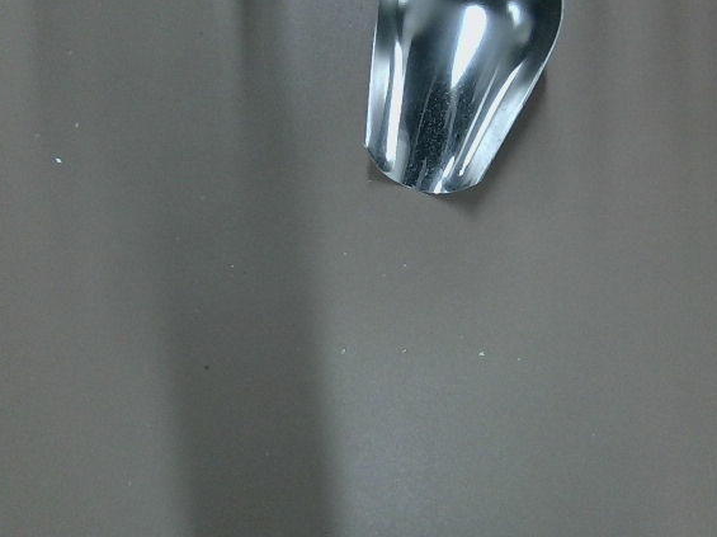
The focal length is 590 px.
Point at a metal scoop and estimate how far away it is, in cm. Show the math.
Location: (463, 69)
Edges: (373, 43), (542, 71)
Size in pixels = √((542 - 373)² + (71 - 43)²) = 171 px
Physical size ≈ 9.2 cm
Depth = focal length · physical size / size in pixels = 590 · 9.2 / 171 = 31.7 cm
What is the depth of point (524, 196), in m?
0.346
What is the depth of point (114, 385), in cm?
34.4
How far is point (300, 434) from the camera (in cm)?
34.6
